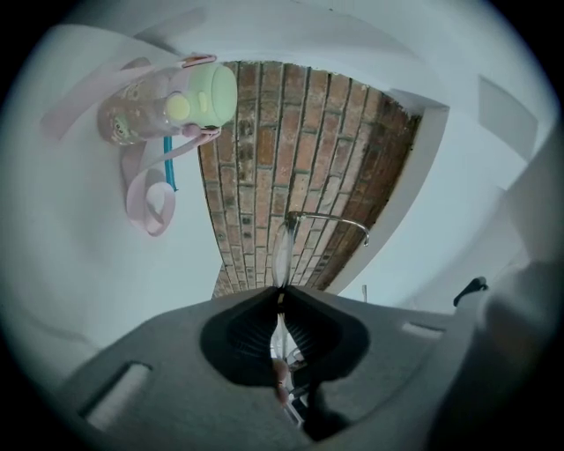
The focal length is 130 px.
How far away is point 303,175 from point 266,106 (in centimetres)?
22.8

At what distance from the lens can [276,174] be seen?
40.0 centimetres

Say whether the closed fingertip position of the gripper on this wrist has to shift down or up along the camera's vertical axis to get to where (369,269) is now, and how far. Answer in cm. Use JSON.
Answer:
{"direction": "down", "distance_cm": 15.1}

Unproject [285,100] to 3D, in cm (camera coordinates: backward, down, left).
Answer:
(-27.1, -32.0, -0.8)

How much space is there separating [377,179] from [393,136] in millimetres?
160

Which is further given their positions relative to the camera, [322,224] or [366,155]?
[322,224]

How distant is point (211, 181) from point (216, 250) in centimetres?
32.2

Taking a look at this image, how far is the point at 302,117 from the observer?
30.0 centimetres

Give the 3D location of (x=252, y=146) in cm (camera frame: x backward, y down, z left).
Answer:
(-34.2, -22.1, 8.3)

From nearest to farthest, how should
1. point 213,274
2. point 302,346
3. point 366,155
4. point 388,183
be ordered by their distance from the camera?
point 302,346
point 366,155
point 388,183
point 213,274

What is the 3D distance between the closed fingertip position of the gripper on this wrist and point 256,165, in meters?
0.363

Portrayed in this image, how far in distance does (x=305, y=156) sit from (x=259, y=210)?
0.801 feet

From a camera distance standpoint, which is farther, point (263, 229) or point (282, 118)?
point (263, 229)

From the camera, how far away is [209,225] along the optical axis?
0.485 metres

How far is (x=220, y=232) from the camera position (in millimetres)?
542

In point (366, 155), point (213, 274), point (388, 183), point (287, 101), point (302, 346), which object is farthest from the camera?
point (213, 274)

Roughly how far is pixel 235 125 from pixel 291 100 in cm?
16.1

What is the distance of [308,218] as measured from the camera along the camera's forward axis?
0.522 meters

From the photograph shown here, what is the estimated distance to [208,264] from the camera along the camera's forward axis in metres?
0.500

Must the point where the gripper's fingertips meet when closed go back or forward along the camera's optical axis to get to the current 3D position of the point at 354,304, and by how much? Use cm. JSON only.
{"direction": "back", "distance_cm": 4.7}

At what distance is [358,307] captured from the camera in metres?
0.059

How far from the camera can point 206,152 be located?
13.34 inches

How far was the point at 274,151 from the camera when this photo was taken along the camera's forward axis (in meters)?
0.355

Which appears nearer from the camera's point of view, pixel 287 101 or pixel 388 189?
pixel 287 101

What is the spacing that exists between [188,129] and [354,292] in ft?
3.065

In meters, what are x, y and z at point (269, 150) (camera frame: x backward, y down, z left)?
(-0.351, -0.213, 0.036)

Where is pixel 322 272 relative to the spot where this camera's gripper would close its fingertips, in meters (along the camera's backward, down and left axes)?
(-0.706, 0.261, -0.253)
